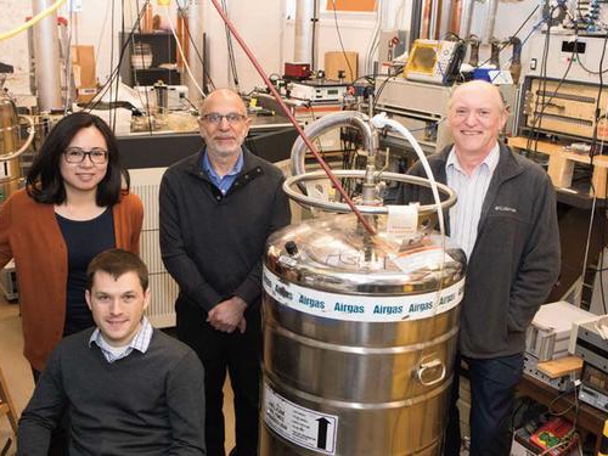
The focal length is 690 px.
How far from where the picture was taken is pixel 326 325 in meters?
1.37

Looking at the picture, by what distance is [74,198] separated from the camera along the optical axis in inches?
68.7

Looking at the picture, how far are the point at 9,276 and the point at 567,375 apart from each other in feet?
9.11

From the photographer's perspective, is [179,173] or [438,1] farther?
[438,1]

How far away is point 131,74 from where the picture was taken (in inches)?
214

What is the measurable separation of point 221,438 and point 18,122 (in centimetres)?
217

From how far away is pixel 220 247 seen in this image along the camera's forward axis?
1.93m

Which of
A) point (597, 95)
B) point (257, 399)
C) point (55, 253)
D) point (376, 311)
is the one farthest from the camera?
point (597, 95)

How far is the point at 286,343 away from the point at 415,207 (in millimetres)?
402

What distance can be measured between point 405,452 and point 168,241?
0.89 metres

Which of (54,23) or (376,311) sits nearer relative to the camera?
(376,311)

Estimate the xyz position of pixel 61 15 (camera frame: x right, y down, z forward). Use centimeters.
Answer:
(-154, -135, 432)

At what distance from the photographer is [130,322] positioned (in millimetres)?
1504

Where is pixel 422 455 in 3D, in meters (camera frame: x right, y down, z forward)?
(0.26, 0.50, 1.52)

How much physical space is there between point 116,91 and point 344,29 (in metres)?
2.81

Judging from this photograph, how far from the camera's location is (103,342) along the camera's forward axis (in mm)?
1538

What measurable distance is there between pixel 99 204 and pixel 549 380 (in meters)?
1.53

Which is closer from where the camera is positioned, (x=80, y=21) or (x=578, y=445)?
(x=578, y=445)

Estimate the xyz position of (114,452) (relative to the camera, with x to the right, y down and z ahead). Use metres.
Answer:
(-0.42, 0.50, 1.52)

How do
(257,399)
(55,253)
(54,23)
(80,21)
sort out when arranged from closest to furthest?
(55,253) → (257,399) → (54,23) → (80,21)

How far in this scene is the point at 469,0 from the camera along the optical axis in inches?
148

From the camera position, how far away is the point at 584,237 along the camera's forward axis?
2.82m

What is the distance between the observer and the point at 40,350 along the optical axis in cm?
177
